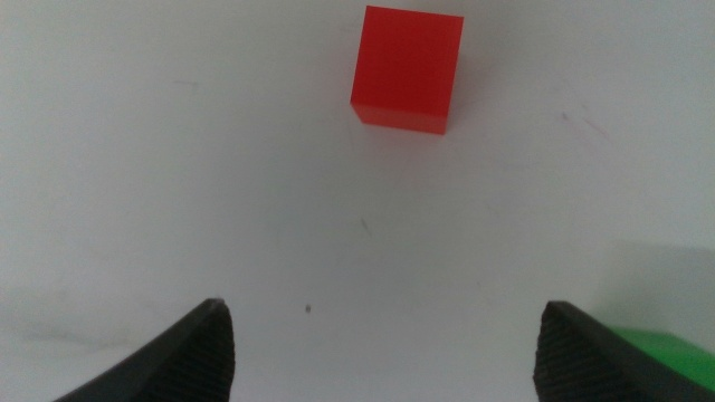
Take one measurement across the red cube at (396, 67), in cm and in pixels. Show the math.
Actual span ≈ 4.7 cm
Edges: (357, 61), (454, 76)
Apparent span = √((454 − 357)² + (76 − 61)²) = 98 px
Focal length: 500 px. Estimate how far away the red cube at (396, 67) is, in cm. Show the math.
Distance from the camera = focal length × actual span ÷ apparent span = 500 × 4.7 ÷ 98 = 24.0 cm
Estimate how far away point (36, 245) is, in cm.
31.5
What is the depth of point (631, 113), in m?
0.276
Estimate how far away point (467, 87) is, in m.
0.288
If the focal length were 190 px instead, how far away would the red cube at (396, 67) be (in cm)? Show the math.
Distance from the camera = focal length × actual span ÷ apparent span = 190 × 4.7 ÷ 98 = 9.1 cm
